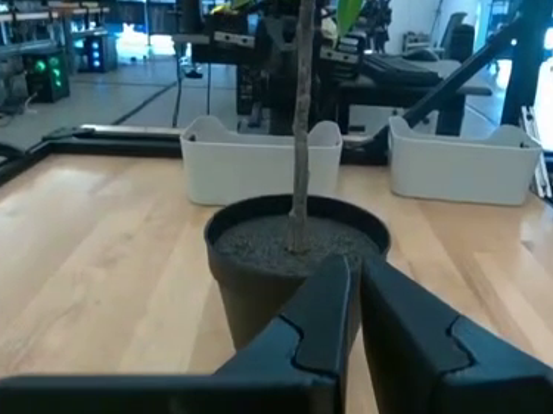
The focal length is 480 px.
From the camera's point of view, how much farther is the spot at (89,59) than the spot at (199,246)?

5083 mm

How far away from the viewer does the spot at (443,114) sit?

799 mm

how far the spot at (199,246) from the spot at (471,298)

274 mm

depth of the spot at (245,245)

338 mm

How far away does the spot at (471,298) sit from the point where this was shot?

423 mm

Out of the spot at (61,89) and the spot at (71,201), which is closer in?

the spot at (71,201)

